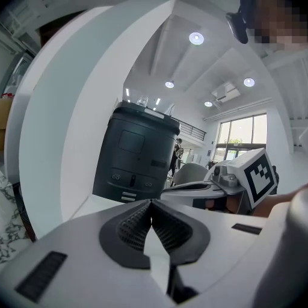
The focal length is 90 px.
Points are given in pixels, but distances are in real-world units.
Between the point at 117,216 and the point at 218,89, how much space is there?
6.22 metres

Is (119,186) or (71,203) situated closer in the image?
(71,203)

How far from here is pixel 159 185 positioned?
656 mm

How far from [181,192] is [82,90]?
28.5cm

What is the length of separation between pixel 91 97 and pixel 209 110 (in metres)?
7.61

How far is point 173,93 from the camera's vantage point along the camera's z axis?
527.2 centimetres

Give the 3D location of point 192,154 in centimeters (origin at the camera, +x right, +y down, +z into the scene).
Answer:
(293.7, 6.7, 670.6)

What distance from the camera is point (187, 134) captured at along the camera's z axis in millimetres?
6078

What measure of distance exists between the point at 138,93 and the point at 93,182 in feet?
21.03

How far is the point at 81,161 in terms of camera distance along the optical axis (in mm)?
235

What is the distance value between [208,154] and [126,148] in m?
6.50

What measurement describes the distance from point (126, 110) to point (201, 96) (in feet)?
21.47

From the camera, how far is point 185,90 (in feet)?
16.57

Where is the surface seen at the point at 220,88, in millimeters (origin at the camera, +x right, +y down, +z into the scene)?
(3578, -3488, 3633)

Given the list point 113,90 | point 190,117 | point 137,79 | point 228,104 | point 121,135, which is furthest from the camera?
point 190,117

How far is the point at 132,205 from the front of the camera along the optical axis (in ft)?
0.28

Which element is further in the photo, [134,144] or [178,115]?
[178,115]

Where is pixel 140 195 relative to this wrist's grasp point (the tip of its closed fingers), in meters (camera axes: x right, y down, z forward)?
(-0.100, 0.248, 0.505)

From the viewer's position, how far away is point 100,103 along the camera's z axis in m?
0.24

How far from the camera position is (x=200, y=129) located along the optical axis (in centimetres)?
610.8

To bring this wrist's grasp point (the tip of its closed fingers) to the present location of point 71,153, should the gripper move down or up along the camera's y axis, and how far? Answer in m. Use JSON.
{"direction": "up", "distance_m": 0.057}

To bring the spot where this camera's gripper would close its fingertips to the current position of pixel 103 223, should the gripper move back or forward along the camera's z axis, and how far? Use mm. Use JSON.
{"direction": "back", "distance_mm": 61}

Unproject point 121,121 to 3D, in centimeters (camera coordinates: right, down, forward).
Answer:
(-20.7, -21.3, 54.8)

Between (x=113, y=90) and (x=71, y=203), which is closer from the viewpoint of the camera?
(x=71, y=203)

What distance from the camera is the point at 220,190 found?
11.2 centimetres

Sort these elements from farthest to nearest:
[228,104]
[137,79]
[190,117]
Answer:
[190,117] → [137,79] → [228,104]

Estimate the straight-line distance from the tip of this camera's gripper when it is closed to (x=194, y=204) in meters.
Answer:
0.06
